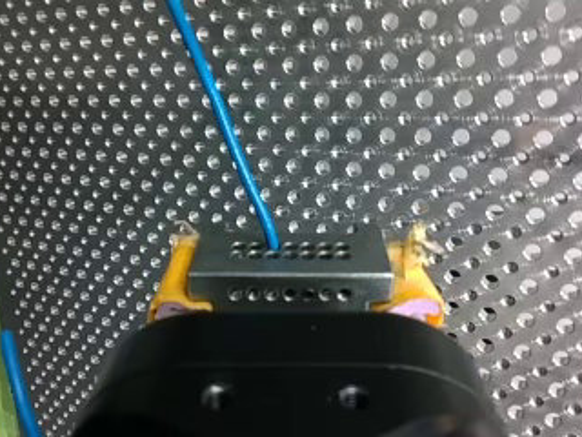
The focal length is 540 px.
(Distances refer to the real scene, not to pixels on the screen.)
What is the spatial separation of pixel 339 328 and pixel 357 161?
24.0 cm

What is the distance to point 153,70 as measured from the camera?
36.9 cm

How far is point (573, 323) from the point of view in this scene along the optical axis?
29.3 cm

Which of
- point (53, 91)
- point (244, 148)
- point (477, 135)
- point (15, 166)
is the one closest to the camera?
point (477, 135)

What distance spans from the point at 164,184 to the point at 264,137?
0.090m

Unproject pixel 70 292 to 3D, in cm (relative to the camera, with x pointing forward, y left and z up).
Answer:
(47.2, 19.2, -6.4)

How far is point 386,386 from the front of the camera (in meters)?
0.076

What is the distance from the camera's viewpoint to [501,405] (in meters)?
0.324

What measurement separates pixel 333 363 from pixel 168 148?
32.0cm

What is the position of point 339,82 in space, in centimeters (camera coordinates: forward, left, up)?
(31.5, -2.8, 7.8)

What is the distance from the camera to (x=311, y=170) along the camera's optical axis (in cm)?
33.5

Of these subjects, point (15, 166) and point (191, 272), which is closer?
point (191, 272)

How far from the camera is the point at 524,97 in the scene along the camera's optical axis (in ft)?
0.897

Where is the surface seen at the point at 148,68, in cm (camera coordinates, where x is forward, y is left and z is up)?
(36.8, 9.6, 10.1)

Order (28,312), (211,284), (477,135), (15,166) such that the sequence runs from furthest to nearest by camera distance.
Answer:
(28,312), (15,166), (477,135), (211,284)

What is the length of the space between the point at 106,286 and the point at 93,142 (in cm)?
11.9

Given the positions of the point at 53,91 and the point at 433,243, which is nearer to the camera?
the point at 433,243

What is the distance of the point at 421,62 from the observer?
29.1 cm

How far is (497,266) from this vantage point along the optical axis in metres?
0.302

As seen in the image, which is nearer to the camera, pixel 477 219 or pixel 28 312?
pixel 477 219

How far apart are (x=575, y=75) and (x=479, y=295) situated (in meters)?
0.126

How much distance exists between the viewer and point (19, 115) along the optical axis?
43.6 centimetres

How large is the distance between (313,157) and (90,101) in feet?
0.595
